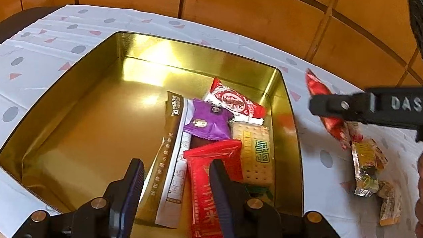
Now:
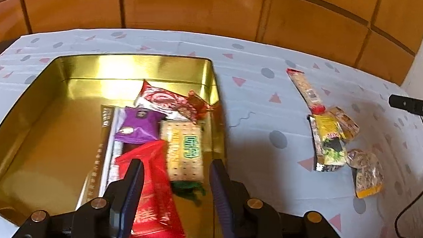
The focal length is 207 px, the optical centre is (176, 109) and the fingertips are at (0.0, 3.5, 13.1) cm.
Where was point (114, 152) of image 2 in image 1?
[182, 144]
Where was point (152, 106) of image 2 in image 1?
[221, 105]
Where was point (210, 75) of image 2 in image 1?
[276, 85]
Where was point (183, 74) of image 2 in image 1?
[248, 78]
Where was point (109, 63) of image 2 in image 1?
[174, 50]
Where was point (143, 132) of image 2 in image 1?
[217, 128]
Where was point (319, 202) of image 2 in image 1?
[351, 223]
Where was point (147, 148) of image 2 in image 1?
[222, 146]
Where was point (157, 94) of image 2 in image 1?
[227, 94]
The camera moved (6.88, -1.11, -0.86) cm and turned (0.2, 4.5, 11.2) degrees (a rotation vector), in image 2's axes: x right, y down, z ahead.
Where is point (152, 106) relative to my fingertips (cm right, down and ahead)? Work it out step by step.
Match in image 1: (221, 105)
Lens distortion: small
Corrected for the turn = (221, 105) rotated by (-0.2, -4.5, -11.2) degrees = (203, 99)
Parallax in x = 203 − 152 = 51 px
Pixels from centre = 203 − 176 = 27 px
Depth = (focal length × move right − pixels from centre × move ahead) / parallax = (207 × 6.88 − 27 × (-0.86)) / 51 = (1424.16 − (-23.22)) / 51 = 1447.38 / 51 = 28.4 cm
Right of the camera ≈ -3.4 cm
Down from the camera ≈ -0.3 cm
Offset = (right, down, depth) − fingertips = (-3.4, -0.3, 28.4) − (0.0, 3.5, 13.1) = (-3.4, -3.8, 15.3) cm
Between the fingers? no
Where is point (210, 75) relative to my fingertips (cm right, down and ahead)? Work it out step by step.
Match in image 1: (276, 85)
Lens distortion: too large to triangulate
Depth ≈ 30.5 cm
Right of the camera = (x − centre x) × depth / focal length = (210 − 176) × 30.5 / 207 = 5.0 cm
Down from the camera = (y − centre y) × depth / focal length = (75 − 109) × 30.5 / 207 = -5.0 cm
Offset = (right, down, depth) − fingertips = (5.0, -5.0, 30.5) − (0.0, 3.5, 13.1) = (5.0, -8.5, 17.4) cm
Between the fingers? no
